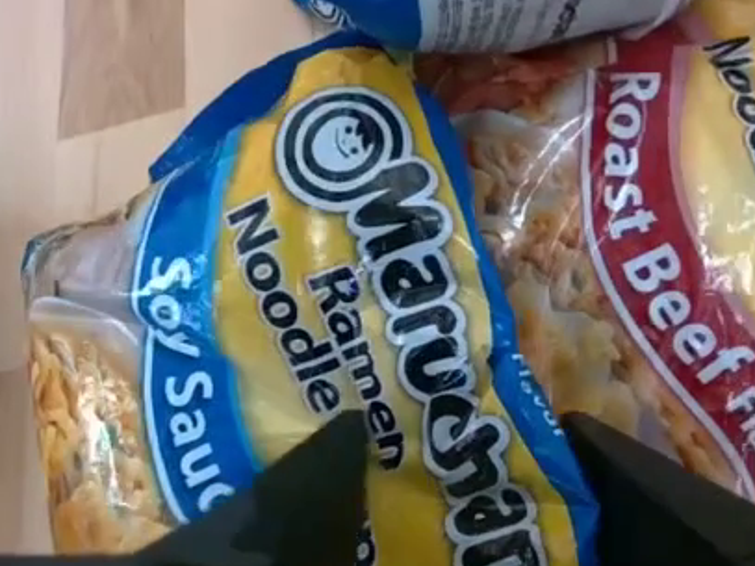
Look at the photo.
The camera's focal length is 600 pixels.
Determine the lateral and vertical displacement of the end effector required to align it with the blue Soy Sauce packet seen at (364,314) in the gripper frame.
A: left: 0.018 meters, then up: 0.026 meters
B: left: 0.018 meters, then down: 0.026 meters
A
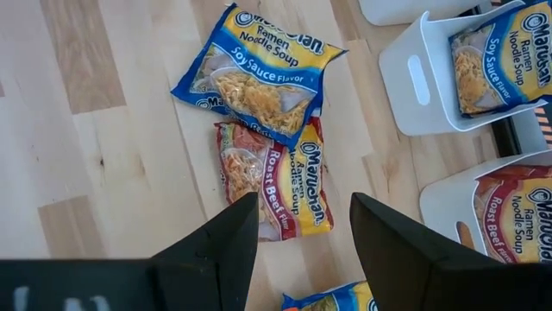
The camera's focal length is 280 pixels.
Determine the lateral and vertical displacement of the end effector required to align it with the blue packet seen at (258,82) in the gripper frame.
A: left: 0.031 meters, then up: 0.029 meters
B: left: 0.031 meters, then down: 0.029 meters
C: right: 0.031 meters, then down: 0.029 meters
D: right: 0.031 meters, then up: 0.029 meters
A
